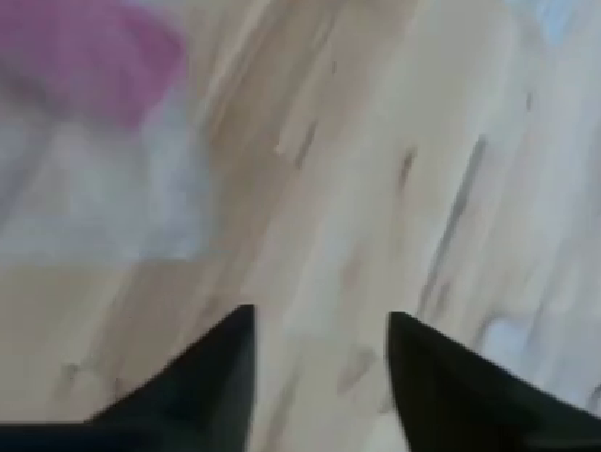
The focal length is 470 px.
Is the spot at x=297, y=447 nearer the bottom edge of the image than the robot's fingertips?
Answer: Yes
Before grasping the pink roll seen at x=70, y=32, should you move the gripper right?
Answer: No
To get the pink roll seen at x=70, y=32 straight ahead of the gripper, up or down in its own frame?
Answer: Up
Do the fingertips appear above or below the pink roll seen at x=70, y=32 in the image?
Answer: Below
